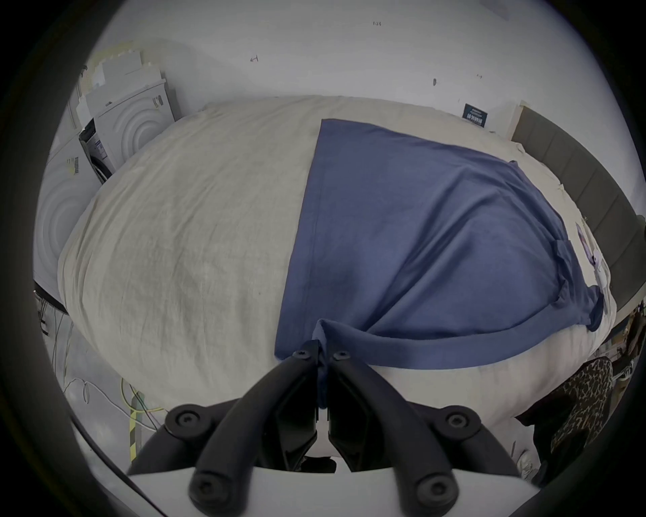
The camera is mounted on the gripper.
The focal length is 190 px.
The spot at (230, 321) and the spot at (222, 141): which is further from the camera?
The spot at (222, 141).
Okay, how far behind the spot at (482, 243) does the spot at (204, 163) sit? A rough figure will do.
114 mm.
Please report the distance between the lens and the spot at (368, 234). A rough figure will do.
186 mm.
Could you estimate how far the spot at (319, 118) is from the camera? A rough figure will do.
397 mm.
How far away from the viewer does the spot at (449, 188) sit? A rough figure will do.
233 mm.
